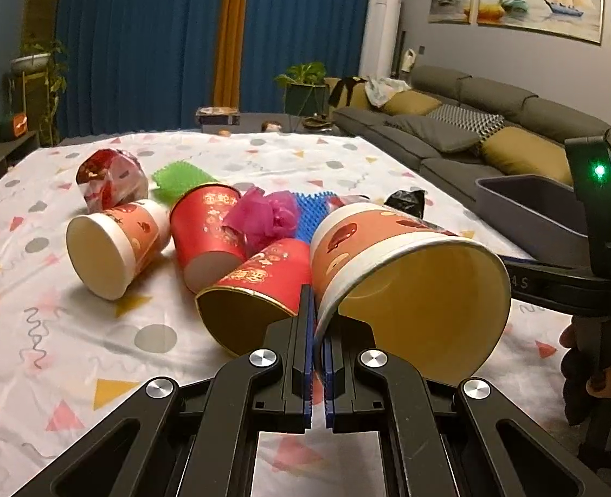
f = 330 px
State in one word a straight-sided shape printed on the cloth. Triangle
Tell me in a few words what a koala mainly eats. Eucalyptus leaves
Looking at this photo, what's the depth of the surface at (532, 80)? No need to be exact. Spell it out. one hundred seventy-two centimetres
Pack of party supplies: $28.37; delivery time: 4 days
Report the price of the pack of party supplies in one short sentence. The pack of party supplies costs $28.37.
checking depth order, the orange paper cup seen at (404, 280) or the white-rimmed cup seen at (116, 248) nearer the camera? the orange paper cup
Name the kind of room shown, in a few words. A living room
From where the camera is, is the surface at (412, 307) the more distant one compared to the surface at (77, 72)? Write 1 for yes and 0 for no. 0
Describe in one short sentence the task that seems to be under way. A gripper seems to be picking up paper cups from a cluttered surface.
